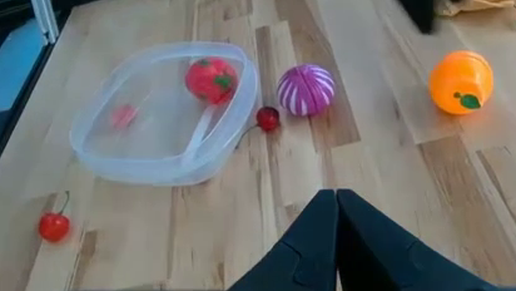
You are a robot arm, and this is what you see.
Suppose the camera were aimed squarely at the small cherry located at (55, 223). Which way, right or left, should it pan to center the red fruit located at (211, 78)? -> right
Which way should the gripper move sideways to back away from the small cherry located at (55, 223), right or left, from the camera's view? -> right
If someone viewed this photo upside down, would the small cherry located at (55, 223) look lower than the red fruit located at (211, 78) to them? -> no
